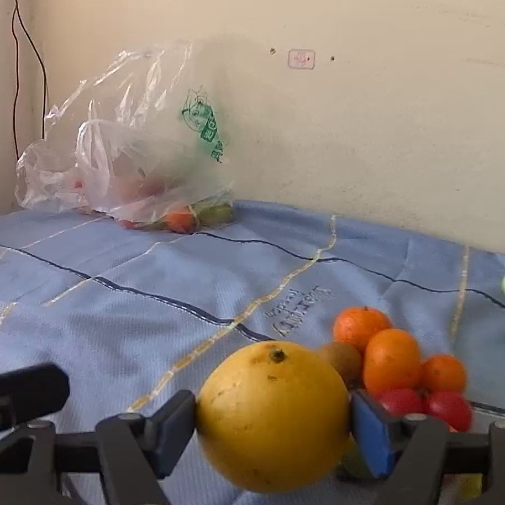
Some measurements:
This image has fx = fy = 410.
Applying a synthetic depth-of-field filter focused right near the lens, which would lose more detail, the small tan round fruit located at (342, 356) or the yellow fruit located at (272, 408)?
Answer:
the small tan round fruit
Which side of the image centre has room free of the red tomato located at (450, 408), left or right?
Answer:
left
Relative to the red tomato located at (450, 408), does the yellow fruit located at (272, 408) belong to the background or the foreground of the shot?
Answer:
the foreground
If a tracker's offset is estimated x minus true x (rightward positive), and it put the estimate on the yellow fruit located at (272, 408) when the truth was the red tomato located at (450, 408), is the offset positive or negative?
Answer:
negative
